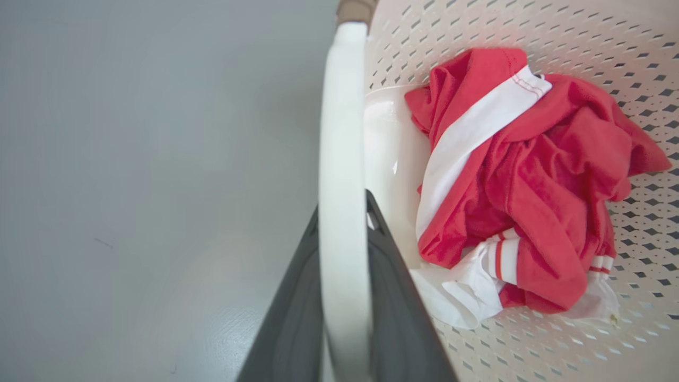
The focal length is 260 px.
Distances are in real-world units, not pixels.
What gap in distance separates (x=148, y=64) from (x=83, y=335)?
0.702 ft

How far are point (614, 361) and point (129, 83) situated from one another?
36.6cm

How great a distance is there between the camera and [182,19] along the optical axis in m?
0.190

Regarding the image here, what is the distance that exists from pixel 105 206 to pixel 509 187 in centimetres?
27.5

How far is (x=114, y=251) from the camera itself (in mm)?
189

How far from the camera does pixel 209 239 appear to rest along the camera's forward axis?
0.667ft

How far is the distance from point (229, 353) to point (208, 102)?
0.668 ft

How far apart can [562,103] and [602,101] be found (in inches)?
1.34

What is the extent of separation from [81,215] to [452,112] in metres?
0.269

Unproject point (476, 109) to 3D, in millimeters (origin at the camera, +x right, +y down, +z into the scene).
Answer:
(83, -44, 155)

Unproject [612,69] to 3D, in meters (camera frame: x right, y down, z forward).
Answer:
(0.187, -0.078, 0.166)

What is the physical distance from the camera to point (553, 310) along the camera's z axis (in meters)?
0.172

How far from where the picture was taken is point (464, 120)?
0.511 feet

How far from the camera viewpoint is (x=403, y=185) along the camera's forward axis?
7.51 inches

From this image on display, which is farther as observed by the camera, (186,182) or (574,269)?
(186,182)

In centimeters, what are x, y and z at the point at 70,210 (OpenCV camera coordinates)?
(-19.7, 2.0, 18.1)

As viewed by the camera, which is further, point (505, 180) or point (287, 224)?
point (287, 224)

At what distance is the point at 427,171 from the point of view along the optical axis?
0.549ft

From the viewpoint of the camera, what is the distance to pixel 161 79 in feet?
0.623

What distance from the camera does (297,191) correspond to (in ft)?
0.705

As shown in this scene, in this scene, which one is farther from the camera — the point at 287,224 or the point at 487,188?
the point at 287,224
